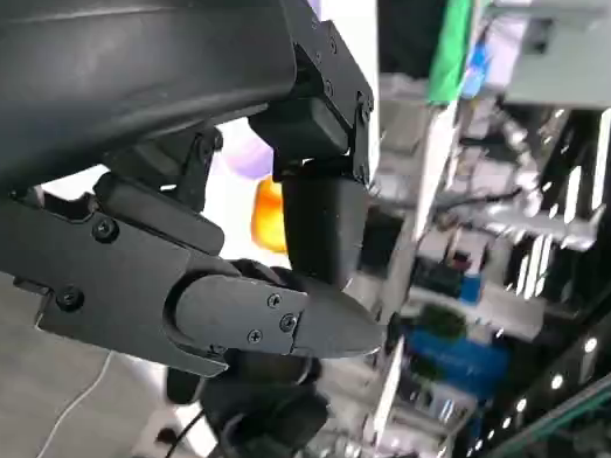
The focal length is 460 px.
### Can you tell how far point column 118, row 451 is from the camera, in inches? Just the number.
62.8

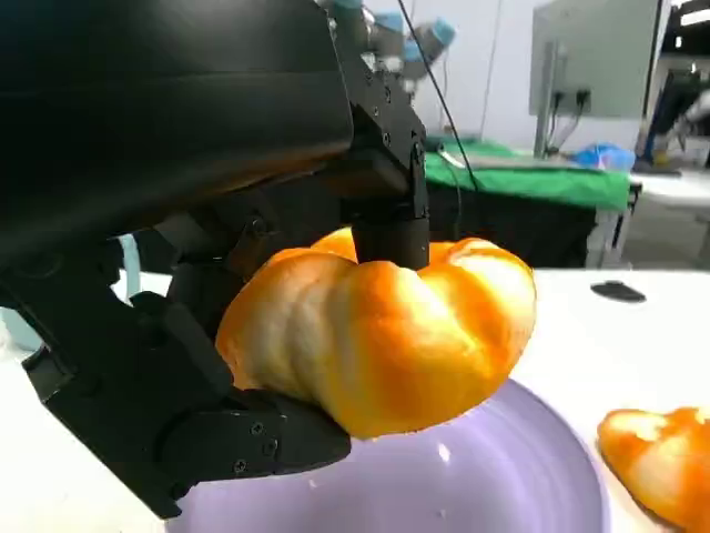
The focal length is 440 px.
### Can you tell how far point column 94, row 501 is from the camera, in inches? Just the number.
7.9

